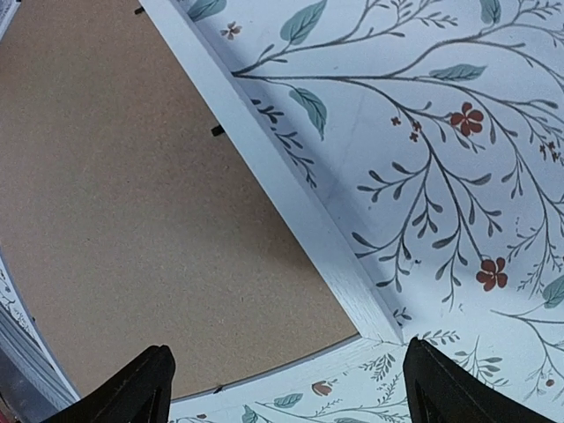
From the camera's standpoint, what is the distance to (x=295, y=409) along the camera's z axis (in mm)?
166

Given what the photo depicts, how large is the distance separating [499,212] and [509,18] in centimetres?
9.8

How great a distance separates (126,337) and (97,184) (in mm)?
114

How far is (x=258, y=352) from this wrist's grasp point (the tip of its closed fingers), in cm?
7.5

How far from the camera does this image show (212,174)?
147 millimetres

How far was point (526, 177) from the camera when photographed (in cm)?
11.0

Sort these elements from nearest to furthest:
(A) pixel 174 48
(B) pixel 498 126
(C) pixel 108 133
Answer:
(B) pixel 498 126 → (A) pixel 174 48 → (C) pixel 108 133

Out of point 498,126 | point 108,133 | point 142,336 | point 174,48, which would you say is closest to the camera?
point 498,126

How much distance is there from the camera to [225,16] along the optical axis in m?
0.137

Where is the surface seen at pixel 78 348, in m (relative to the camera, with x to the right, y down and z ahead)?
(-0.192, 0.130, 0.216)

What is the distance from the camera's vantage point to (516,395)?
0.124m

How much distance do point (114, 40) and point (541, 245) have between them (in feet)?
0.890

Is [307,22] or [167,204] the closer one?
[307,22]

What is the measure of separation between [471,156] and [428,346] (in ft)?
0.282

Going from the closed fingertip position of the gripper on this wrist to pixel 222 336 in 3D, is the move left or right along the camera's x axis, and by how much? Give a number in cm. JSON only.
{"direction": "left", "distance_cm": 3.8}

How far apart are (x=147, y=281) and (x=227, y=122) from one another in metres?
0.110

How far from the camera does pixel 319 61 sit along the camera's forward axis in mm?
129

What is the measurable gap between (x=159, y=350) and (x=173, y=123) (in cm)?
11.1

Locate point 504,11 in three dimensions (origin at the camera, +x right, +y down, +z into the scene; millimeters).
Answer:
(109, -98, 98)

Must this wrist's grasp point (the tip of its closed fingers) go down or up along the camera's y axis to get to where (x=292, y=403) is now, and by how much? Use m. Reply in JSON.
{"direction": "down", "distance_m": 0.072}

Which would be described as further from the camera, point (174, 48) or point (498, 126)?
point (174, 48)

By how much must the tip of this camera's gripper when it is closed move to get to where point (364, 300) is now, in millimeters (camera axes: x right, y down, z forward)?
(37, -9, 43)

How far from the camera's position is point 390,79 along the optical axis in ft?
0.399

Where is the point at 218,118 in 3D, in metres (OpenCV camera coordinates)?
(-0.032, -0.044, 0.139)

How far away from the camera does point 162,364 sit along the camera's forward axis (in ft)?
0.300

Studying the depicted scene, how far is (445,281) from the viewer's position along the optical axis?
130 millimetres

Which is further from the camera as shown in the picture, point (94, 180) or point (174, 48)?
point (94, 180)
